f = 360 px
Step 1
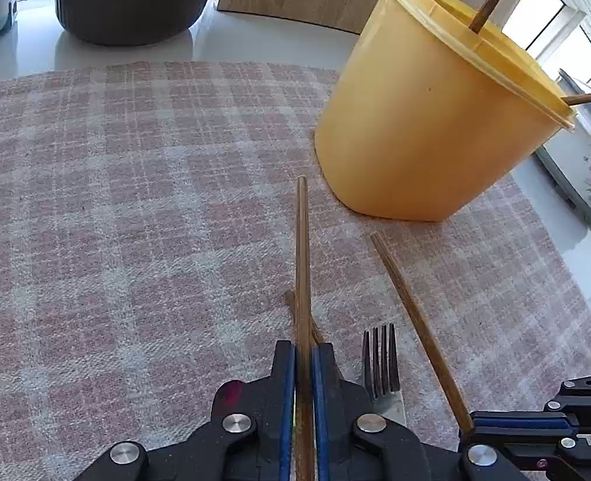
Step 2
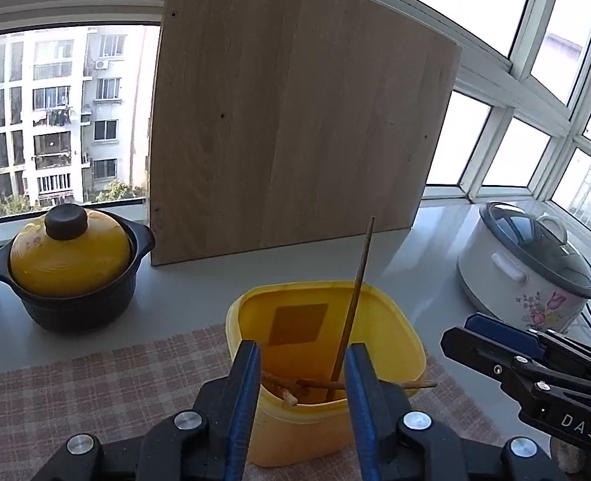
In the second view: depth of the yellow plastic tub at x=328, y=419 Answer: About 21.5 cm from the camera.
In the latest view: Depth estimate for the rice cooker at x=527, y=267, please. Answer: Maybe 45.9 cm.
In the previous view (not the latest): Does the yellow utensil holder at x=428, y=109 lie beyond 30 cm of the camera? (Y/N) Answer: N
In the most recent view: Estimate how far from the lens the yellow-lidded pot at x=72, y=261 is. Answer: Roughly 31.3 cm.
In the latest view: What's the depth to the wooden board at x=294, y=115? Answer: That's 48.2 cm.
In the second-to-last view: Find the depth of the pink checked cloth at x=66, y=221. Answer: I'd say 16.2 cm.
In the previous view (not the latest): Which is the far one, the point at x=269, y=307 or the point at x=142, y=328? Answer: the point at x=269, y=307
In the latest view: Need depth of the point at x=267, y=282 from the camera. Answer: Roughly 50.7 cm from the viewpoint.
